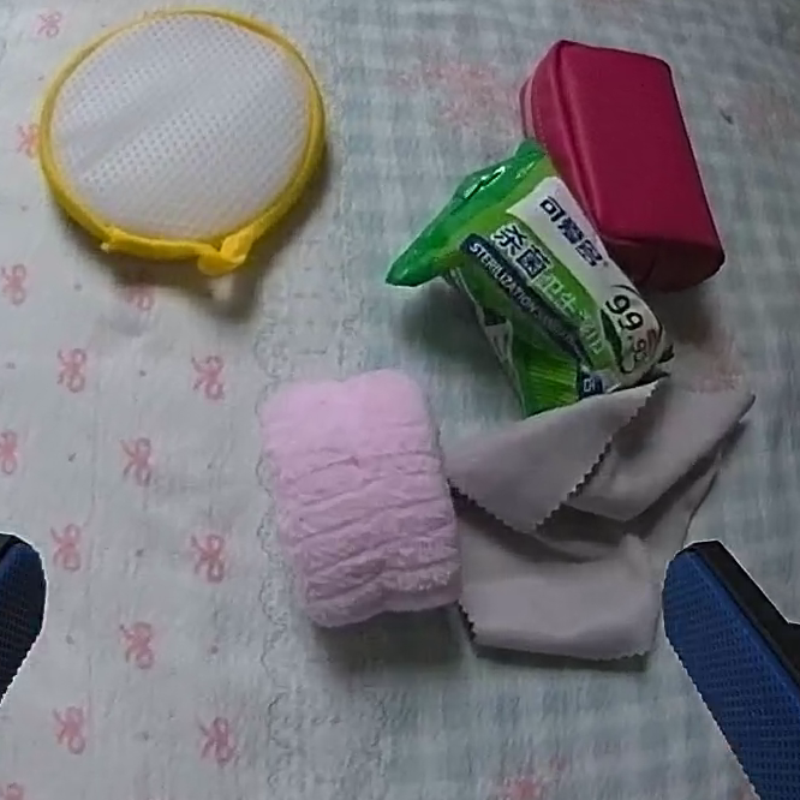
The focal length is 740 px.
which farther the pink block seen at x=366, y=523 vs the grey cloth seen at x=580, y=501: The grey cloth.
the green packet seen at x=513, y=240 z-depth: 23.4 cm.
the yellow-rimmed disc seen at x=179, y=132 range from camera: 26.2 cm.
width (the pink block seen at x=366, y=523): 4.8 cm.
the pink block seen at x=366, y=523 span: 6.9 cm.
